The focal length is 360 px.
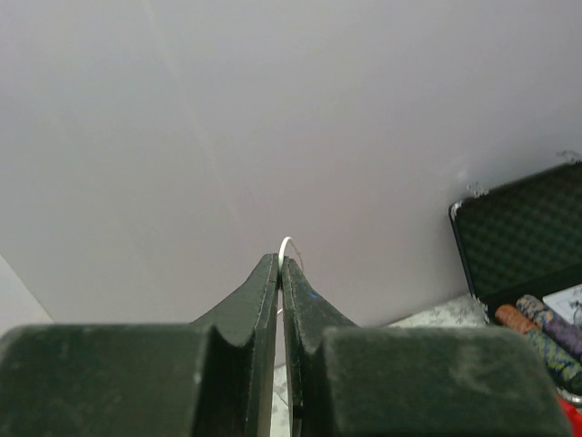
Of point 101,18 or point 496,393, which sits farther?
point 101,18

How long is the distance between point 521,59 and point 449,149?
0.19m

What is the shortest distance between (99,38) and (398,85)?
46.0 centimetres

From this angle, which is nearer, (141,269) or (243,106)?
(243,106)

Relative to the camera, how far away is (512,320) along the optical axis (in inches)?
24.35

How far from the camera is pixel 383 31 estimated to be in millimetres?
552

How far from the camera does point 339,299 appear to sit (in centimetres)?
72.7

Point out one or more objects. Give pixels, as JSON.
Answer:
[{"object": "hair-thin white wire", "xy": [286, 243]}]

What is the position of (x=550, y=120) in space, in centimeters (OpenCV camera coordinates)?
(49.8, -18.8, 65.7)

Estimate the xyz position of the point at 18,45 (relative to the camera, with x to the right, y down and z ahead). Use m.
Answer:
(-0.364, -0.242, 0.484)

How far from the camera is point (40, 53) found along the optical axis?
0.49m

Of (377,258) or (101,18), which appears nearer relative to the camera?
(101,18)

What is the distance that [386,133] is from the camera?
614 millimetres

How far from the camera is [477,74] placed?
1.976 feet

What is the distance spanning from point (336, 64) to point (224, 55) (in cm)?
17.5

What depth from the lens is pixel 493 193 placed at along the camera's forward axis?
64.6 centimetres

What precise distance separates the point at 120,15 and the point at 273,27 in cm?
21.5

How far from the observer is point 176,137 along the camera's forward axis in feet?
1.84
